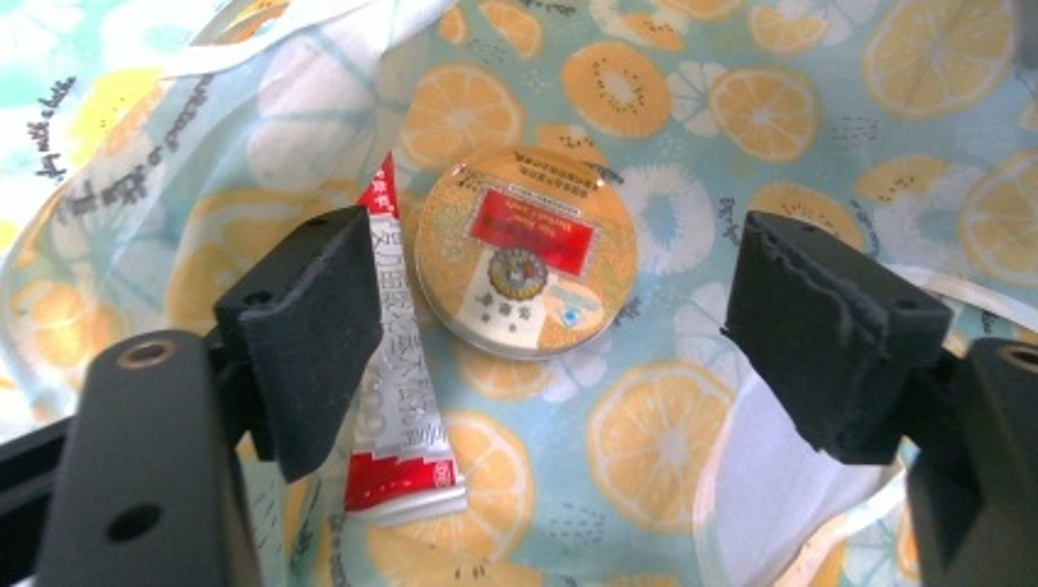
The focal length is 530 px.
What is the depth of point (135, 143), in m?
0.088
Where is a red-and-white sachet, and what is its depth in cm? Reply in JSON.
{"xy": [395, 404], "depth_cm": 14.9}
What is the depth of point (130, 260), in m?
0.094
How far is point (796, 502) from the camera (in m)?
0.176
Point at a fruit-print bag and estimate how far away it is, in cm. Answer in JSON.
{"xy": [794, 135], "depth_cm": 22.8}
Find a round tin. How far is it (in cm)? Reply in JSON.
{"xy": [525, 250], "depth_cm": 16.6}
